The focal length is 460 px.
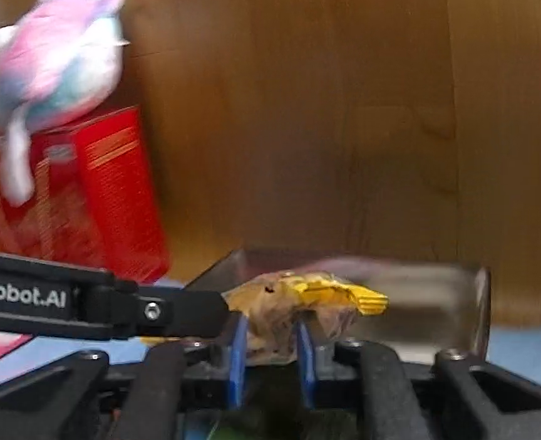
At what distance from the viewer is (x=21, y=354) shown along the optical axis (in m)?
0.405

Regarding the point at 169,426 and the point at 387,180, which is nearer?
the point at 169,426

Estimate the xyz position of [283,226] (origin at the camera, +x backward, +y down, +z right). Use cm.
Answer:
(-48.9, 0.7, 1.3)

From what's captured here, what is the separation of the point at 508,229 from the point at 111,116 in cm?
40.2

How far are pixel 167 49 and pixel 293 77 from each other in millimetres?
149

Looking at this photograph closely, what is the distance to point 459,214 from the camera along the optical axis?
1.313ft

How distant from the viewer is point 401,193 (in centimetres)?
41.7

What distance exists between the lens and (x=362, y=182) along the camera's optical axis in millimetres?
429

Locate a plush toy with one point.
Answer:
(55, 54)

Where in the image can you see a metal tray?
(406,304)

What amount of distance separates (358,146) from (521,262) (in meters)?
0.190

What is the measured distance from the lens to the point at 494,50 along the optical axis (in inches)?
12.53

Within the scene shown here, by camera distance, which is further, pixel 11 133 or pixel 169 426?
pixel 11 133

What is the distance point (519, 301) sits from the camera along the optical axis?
15.22 inches

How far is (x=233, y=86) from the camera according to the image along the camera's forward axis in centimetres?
44.4

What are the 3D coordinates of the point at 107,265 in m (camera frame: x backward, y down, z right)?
(-0.464, 0.048, -0.169)

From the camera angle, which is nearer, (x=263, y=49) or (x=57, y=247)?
(x=263, y=49)

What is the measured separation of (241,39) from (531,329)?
0.375 metres

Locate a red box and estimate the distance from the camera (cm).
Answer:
[92,198], 43.6 cm

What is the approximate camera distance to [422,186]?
404 millimetres
